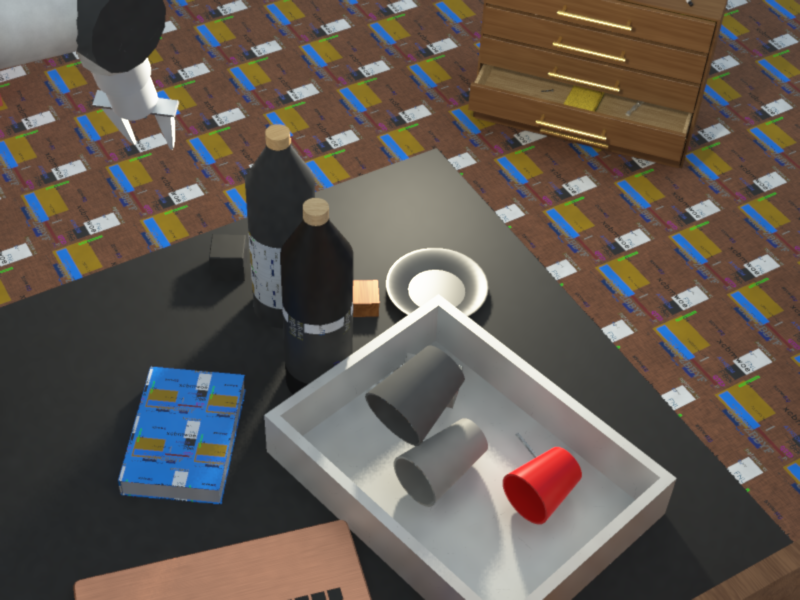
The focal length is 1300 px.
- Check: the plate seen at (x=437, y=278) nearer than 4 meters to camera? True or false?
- True.
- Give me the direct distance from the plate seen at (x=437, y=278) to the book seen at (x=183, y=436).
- About 0.45 meters.
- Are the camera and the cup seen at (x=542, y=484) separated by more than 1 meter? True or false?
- True.
